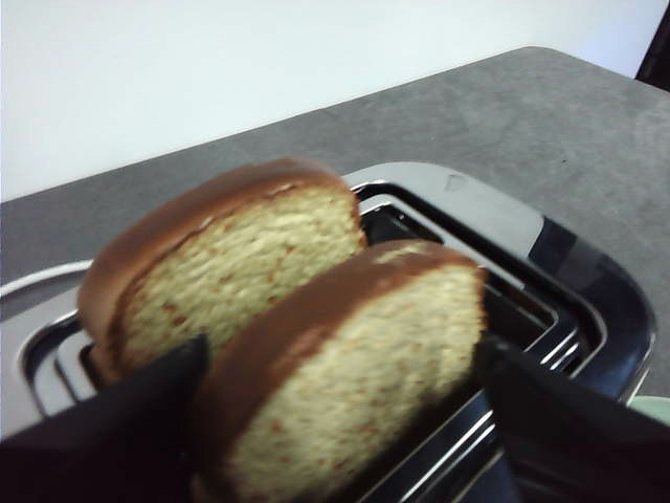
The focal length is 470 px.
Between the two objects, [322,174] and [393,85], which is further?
[393,85]

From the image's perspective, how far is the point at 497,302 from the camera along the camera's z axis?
0.652ft

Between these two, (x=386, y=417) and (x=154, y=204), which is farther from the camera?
(x=154, y=204)

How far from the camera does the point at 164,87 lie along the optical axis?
533 mm

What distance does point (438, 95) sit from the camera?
77.6 centimetres

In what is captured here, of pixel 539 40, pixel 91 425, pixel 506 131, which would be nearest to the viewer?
pixel 91 425

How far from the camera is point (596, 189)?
593mm

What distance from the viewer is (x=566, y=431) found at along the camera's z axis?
0.074m

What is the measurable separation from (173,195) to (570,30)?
0.976 meters

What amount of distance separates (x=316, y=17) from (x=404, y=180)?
1.487 ft

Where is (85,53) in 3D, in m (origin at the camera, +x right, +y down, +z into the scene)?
(-0.250, -0.192, 0.463)

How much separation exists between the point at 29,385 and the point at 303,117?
22.89 inches

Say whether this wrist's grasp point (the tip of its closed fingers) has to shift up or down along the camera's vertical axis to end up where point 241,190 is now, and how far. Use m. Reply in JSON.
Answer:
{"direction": "up", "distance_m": 0.047}

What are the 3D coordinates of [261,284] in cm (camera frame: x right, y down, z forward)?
(-2.9, 1.1, 16.6)

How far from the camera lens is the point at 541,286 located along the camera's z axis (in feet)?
0.650

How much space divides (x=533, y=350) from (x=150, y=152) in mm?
514

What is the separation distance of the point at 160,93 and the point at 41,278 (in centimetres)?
24.0

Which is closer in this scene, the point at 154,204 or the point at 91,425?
the point at 91,425

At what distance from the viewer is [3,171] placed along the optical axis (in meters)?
0.475

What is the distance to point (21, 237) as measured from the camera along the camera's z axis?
0.461 metres

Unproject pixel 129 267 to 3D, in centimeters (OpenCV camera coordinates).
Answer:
(-6.4, 0.5, 14.4)

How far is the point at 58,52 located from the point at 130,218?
166 mm

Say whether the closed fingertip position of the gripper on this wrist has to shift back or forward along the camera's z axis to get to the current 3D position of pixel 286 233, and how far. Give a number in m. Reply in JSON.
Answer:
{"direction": "forward", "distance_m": 0.032}

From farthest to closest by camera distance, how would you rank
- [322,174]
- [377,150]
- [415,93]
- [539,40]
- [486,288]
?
[539,40], [415,93], [377,150], [486,288], [322,174]

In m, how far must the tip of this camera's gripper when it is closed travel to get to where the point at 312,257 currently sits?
0.051

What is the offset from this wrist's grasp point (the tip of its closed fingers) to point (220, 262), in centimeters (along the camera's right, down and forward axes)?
(-4.0, -2.3, 2.1)

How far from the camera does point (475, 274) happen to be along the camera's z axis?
0.428 feet
